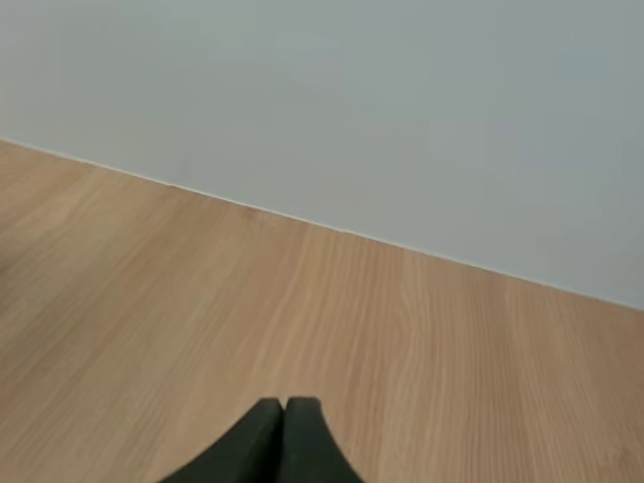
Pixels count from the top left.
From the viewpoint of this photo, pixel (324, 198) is 42.7 cm away.
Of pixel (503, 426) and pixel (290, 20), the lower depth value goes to pixel (503, 426).
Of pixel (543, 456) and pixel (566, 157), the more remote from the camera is pixel (566, 157).
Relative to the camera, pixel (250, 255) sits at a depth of 38.5 cm.
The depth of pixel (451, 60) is 35.8 cm.
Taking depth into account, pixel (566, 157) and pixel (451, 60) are 10.9 cm apart.
